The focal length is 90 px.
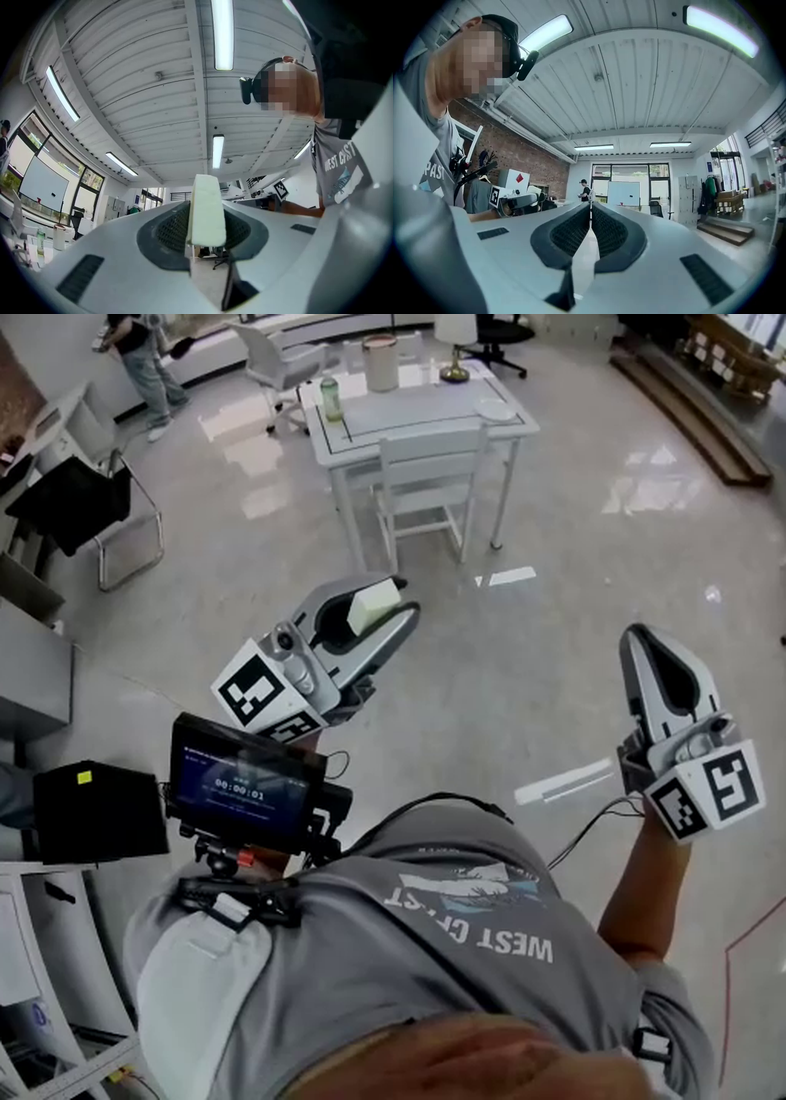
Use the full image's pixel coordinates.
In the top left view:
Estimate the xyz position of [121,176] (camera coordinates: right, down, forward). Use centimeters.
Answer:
(-351.3, 95.3, 353.6)

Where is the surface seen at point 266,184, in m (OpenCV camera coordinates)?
(4.418, 1.856, 5.092)

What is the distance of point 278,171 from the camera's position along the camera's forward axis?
3.557 m

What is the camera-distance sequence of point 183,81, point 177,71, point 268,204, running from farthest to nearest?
point 183,81 → point 177,71 → point 268,204

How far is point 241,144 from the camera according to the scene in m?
2.333

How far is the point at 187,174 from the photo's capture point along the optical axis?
3533mm

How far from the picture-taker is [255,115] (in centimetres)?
164.0

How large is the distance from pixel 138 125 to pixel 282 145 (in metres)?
4.139

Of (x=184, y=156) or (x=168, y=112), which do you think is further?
(x=184, y=156)

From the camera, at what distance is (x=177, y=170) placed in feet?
10.689

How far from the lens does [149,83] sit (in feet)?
3.550

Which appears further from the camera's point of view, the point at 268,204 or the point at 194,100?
the point at 194,100

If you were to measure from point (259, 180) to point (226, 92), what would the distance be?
7173mm

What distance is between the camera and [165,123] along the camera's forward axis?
5.549ft

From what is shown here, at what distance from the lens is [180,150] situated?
2.391 meters

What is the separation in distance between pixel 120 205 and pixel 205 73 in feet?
15.709

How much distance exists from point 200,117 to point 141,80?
1.120 m
